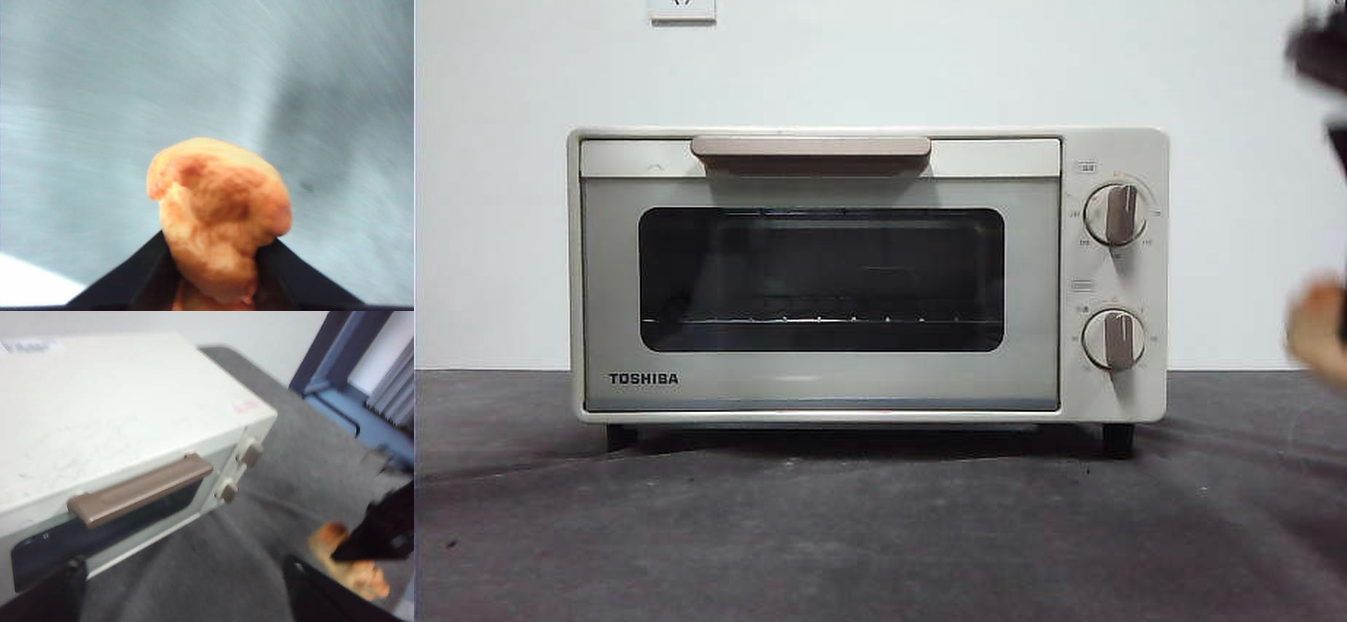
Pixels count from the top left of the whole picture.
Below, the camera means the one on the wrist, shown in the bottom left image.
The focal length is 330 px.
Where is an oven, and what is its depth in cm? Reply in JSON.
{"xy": [94, 435], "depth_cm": 27.6}
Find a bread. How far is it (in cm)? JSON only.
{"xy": [352, 563], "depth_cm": 41.8}
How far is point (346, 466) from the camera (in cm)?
78.6
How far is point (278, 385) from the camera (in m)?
1.013
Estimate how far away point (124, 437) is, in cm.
28.5
